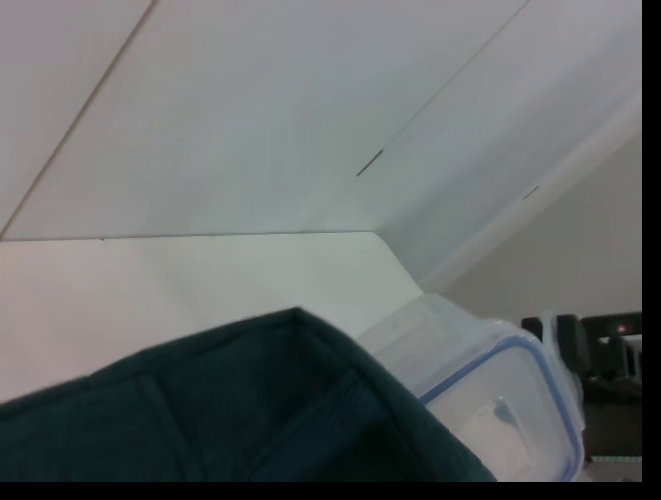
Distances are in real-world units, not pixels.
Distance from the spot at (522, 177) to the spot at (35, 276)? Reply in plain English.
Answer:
The segment joining the spot at (35, 276) and the spot at (522, 177) has a length of 875 mm.
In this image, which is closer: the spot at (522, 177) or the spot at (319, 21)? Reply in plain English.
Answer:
Of the spot at (319, 21) and the spot at (522, 177), the one nearer the lens is the spot at (319, 21).
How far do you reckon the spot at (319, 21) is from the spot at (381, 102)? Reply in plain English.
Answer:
distance from the spot at (319, 21) to the spot at (381, 102) is roughly 163 mm
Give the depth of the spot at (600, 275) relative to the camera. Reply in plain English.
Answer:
The camera sees the spot at (600, 275) at a depth of 1394 mm.
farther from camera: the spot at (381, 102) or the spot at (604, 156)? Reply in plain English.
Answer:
Between the spot at (604, 156) and the spot at (381, 102), the one that lies farther from the camera is the spot at (604, 156).
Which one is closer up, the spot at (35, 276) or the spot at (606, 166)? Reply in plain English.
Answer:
Of the spot at (35, 276) and the spot at (606, 166), the shallower in depth is the spot at (35, 276).
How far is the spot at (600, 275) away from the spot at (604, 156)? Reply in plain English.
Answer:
The segment joining the spot at (600, 275) and the spot at (604, 156) has a length of 271 mm.
